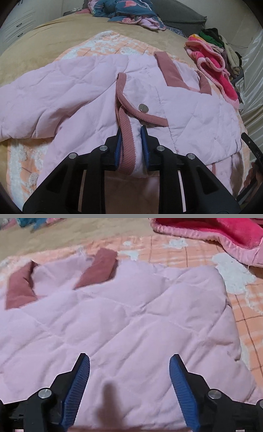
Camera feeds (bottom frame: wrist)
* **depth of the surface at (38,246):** 59 cm
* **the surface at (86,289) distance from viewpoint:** 23 cm
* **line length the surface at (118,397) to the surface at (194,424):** 8 cm
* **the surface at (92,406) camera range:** 13 cm
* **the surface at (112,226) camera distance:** 56 cm
